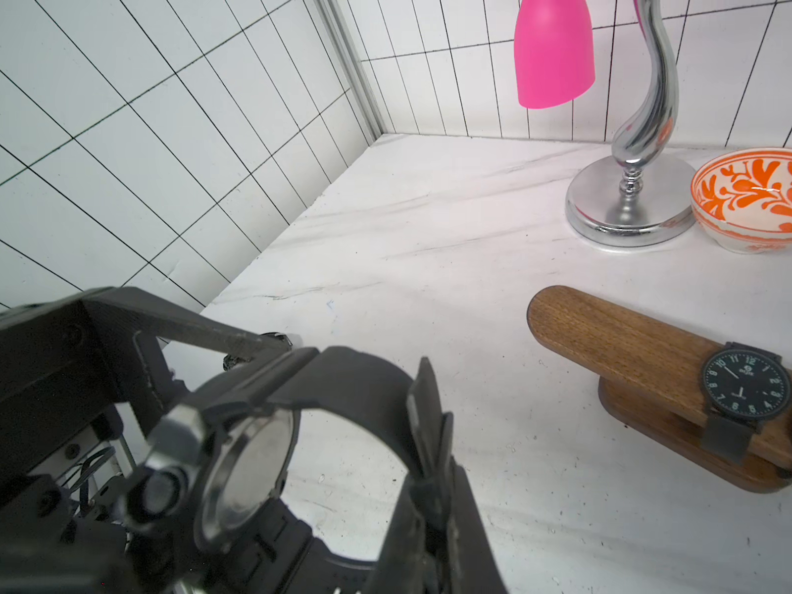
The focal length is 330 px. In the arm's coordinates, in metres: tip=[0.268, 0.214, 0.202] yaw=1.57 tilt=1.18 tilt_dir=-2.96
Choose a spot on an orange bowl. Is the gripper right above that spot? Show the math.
Orange bowl: at (772, 196)
Spot straight below the gripper: (437, 486)
Offset right in the picture ≈ 0.255 m
Offset up in the picture ≈ 0.246 m
Picture right, in the arm's axes = (cos(yaw), sin(yaw)) = (cos(1.57), sin(1.57)) = (0.001, 1.000)
Picture up, in the arm's axes = (-sin(yaw), cos(yaw)) = (-1.000, 0.001)
Move = offset right · picture right + offset up · picture up = 0.255 · (0.001, 1.000) + 0.246 · (-1.000, 0.001) = (-0.246, 0.255) m
Target = tip + move = (0.268, 0.214) + (-0.246, 0.255) = (0.022, 0.469) m
Length of the move = √((-0.246)² + 0.255²) = 0.354 m
Lined up (within 0.02 m)? 0.354 ≥ 0.02, so no
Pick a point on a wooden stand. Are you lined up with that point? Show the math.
Wooden stand: at (616, 334)
Spot straight below the gripper: (437, 486)
Offset right in the picture ≈ 0.077 m
Offset up in the picture ≈ 0.107 m
Picture right, in the arm's axes = (cos(yaw), sin(yaw)) = (cos(1.57), sin(1.57)) = (0.001, 1.000)
Picture up, in the arm's axes = (-sin(yaw), cos(yaw)) = (-1.000, 0.001)
Move = offset right · picture right + offset up · picture up = 0.077 · (0.001, 1.000) + 0.107 · (-1.000, 0.001) = (-0.107, 0.077) m
Target = tip + move = (0.268, 0.214) + (-0.107, 0.077) = (0.161, 0.291) m
Length of the move = √((-0.107)² + 0.077²) = 0.132 m
Lined up (within 0.02 m)? 0.132 ≥ 0.02, so no
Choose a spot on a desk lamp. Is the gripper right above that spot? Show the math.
Desk lamp: at (631, 205)
Spot straight below the gripper: (437, 486)
Offset right in the picture ≈ 0.139 m
Offset up in the picture ≈ 0.261 m
Picture right, in the arm's axes = (cos(yaw), sin(yaw)) = (cos(1.57), sin(1.57)) = (0.001, 1.000)
Picture up, in the arm's axes = (-sin(yaw), cos(yaw)) = (-1.000, 0.001)
Move = offset right · picture right + offset up · picture up = 0.139 · (0.001, 1.000) + 0.261 · (-1.000, 0.001) = (-0.261, 0.139) m
Target = tip + move = (0.268, 0.214) + (-0.261, 0.139) = (0.007, 0.353) m
Length of the move = √((-0.261)² + 0.139²) = 0.296 m
Lined up (within 0.02 m)? 0.296 ≥ 0.02, so no
